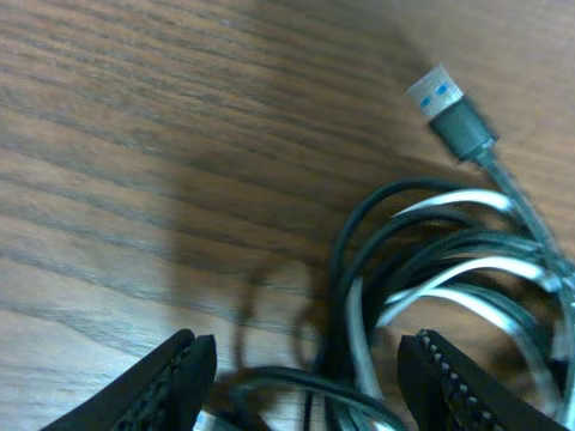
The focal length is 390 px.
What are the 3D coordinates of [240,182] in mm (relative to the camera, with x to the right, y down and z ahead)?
(-17, -12, 139)

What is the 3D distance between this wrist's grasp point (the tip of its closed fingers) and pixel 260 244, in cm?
5.2

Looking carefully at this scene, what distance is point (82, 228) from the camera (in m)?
0.13

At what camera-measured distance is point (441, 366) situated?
0.08 meters

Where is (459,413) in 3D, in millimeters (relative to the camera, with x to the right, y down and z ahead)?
(31, 36, 69)

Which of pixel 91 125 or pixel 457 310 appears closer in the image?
pixel 91 125

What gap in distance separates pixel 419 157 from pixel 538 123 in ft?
0.19

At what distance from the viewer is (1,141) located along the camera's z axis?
0.416 ft

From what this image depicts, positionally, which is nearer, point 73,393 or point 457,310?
point 73,393

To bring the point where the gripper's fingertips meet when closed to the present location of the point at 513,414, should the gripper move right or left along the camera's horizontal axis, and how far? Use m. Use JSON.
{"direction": "right", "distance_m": 0.030}

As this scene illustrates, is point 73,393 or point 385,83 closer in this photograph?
point 73,393

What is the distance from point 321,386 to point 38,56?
13.8 cm

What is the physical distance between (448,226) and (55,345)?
0.14 metres

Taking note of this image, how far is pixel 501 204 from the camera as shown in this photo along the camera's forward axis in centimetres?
14.3

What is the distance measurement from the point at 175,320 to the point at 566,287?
134 mm

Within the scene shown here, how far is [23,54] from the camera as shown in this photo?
0.13m

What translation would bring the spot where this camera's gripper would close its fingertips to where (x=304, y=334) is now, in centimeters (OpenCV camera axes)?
(0.2, 1.0, 4.7)

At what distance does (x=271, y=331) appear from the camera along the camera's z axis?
14.0 cm

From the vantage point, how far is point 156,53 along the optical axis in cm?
13.5

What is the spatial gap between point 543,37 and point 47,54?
0.19 m

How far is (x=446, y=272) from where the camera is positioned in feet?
0.44

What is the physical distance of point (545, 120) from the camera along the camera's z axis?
0.16 metres

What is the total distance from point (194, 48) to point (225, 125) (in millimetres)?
29

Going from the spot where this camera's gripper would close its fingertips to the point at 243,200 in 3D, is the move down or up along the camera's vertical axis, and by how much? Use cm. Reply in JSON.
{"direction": "up", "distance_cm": 3.9}

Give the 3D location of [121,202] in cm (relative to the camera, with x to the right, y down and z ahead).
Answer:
(-5.5, -0.4, 13.2)
